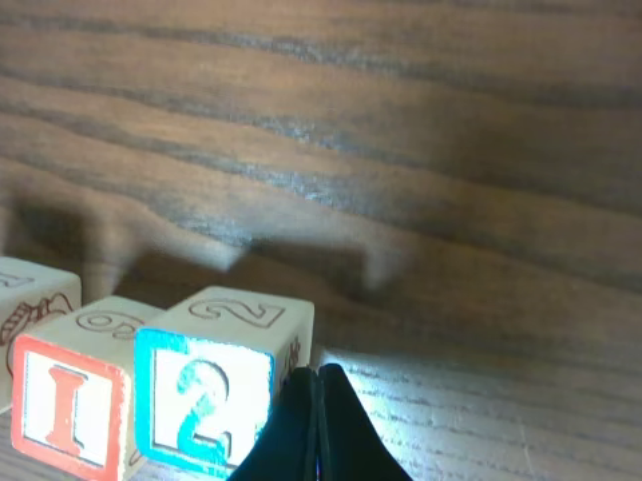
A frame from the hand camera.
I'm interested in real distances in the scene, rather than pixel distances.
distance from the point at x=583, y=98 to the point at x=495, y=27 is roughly 23 mm
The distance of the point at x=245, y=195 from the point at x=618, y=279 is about 84 mm.
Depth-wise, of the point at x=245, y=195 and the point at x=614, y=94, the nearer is the point at x=614, y=94.
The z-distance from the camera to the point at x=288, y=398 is 78 mm.
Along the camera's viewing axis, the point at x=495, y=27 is 88 mm out.
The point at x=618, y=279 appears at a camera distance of 91 mm.
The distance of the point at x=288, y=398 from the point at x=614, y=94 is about 86 mm.
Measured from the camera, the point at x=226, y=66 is 103 mm away.
